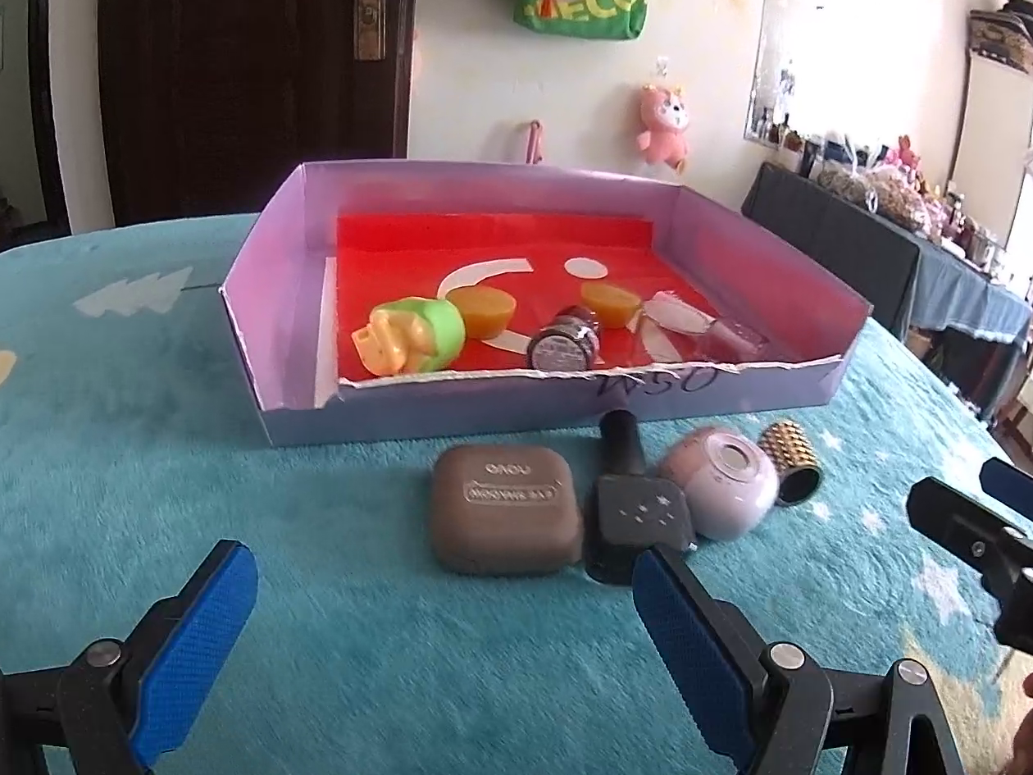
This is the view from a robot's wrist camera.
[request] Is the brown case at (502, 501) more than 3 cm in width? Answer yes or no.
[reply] Yes
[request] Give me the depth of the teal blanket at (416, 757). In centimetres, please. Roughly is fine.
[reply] Approximately 11 cm
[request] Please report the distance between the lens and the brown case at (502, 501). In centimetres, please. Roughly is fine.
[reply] Approximately 15 cm
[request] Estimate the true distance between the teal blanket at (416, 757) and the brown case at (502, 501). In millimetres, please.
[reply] Approximately 81 mm
